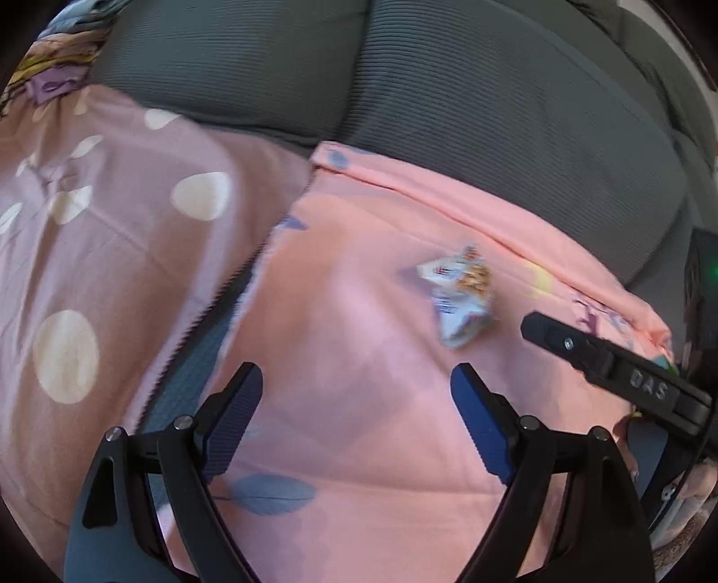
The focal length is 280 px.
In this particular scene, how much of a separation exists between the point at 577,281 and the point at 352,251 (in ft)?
1.113

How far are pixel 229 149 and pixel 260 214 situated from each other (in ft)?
0.400

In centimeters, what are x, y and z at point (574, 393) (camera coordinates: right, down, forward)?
(22.8, 10.6, 21.3)

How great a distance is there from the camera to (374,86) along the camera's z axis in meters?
0.289

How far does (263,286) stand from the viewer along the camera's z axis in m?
0.174

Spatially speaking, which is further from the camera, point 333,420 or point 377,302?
point 377,302

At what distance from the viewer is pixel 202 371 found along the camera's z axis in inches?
6.04

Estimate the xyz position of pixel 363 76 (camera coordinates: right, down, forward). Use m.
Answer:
(0.005, -0.294, 0.288)

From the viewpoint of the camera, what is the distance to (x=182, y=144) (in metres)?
0.262

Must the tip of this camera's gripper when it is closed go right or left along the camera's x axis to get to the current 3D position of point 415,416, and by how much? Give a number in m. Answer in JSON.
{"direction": "right", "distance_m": 0.037}

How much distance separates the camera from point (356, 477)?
0.136 metres

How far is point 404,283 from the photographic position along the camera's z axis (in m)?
0.239

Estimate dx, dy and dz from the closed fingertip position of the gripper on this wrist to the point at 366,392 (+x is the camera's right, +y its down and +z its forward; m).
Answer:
(0.005, 0.029, 0.041)

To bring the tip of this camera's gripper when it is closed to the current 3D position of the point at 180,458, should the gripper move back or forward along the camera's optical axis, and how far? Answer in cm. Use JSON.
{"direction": "back", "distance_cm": 7.9}

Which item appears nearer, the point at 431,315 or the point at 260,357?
the point at 260,357

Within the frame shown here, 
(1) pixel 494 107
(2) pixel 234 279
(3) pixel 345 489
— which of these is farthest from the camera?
(1) pixel 494 107

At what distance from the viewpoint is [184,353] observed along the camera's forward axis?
0.516ft

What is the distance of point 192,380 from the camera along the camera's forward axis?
0.148m

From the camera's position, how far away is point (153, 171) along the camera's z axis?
227mm

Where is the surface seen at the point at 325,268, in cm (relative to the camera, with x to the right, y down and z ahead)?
(-2.8, -2.1, 22.1)

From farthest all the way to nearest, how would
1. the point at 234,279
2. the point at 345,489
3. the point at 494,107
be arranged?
the point at 494,107, the point at 234,279, the point at 345,489

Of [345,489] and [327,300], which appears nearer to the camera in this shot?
[345,489]

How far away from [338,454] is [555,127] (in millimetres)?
429

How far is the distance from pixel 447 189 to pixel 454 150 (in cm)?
5.4

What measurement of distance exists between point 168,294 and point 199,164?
0.543 feet

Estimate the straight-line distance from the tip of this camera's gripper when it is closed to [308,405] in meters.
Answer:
0.052

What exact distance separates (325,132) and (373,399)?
353 millimetres
